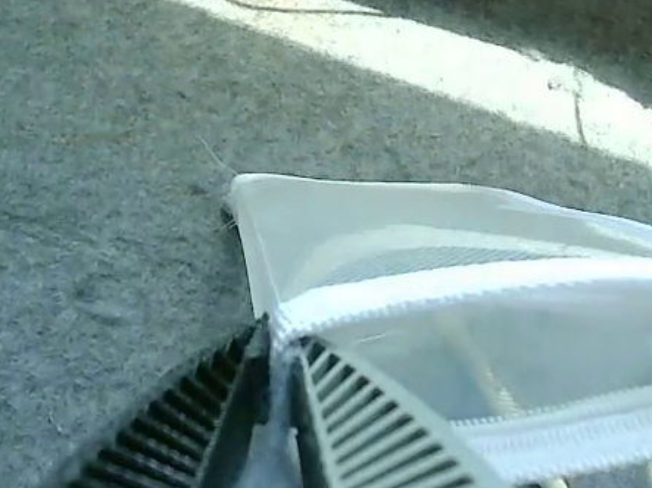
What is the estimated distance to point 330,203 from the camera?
0.317 metres

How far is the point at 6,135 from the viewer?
311 mm

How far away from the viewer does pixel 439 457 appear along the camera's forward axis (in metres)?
0.093

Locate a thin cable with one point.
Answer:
[309,11]

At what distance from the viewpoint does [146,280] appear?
29.5 cm

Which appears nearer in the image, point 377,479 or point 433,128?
point 377,479

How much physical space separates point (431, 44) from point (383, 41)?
2.8 cm

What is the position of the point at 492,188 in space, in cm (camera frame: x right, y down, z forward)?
(8.5, -2.8, 34.6)

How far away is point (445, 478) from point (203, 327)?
0.701 ft

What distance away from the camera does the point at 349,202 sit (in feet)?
1.050

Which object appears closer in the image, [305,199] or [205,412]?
[205,412]

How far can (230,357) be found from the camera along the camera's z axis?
121 mm

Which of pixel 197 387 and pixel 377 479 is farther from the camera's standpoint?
pixel 197 387

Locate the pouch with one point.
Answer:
(483, 312)

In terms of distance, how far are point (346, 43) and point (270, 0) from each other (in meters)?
0.050

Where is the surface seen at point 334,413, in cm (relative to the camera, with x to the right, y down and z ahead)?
(0.1, 2.7, 10.6)

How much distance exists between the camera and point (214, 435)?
0.099 meters

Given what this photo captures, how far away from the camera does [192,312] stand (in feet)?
0.962

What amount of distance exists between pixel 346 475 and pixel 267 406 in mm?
39
